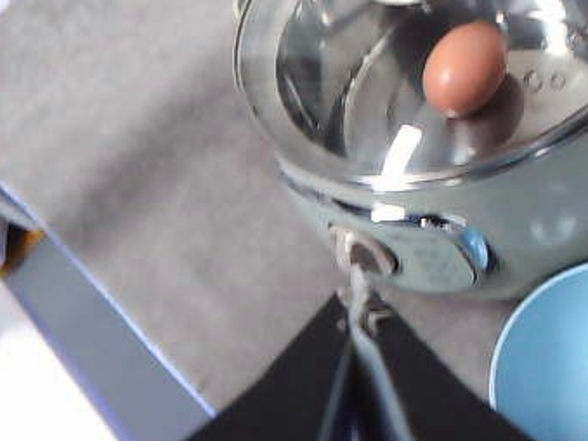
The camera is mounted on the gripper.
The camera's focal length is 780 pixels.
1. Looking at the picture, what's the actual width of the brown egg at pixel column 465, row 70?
2.2 inches
